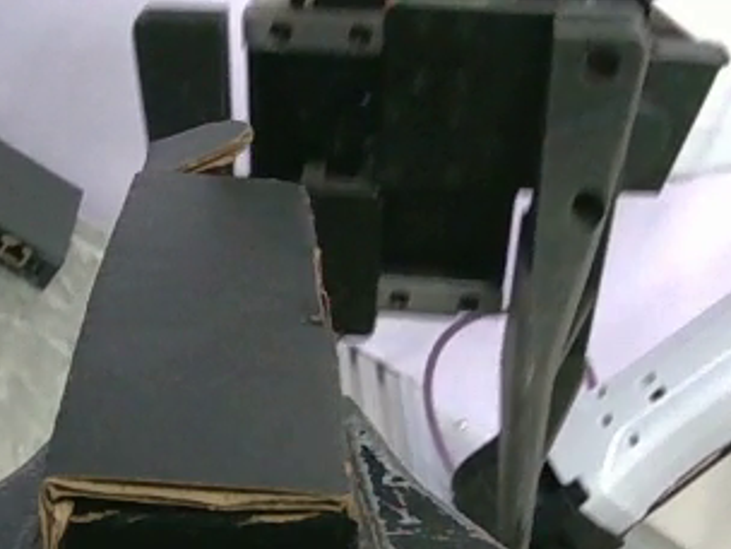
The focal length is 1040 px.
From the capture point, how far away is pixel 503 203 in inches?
11.43

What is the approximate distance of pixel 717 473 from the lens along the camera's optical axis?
3.914ft

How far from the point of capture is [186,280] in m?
0.125

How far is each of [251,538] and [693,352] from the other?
0.504 meters

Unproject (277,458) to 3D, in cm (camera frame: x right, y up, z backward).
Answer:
(-0.8, -1.6, -9.2)

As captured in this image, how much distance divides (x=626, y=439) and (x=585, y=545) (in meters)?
0.061

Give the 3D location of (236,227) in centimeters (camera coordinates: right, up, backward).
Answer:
(-1.8, 0.6, -14.1)

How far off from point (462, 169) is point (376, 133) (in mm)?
24

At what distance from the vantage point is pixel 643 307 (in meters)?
0.890

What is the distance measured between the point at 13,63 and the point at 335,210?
54.3cm

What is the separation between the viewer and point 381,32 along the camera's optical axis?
10.17 inches

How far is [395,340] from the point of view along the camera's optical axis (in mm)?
892

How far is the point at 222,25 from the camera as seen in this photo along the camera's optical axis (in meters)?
0.247

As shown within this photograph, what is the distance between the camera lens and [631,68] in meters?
0.240

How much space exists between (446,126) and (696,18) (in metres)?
0.595

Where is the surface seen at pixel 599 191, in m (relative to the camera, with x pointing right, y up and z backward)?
(0.054, 0.019, -0.246)

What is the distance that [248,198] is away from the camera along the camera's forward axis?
0.152m
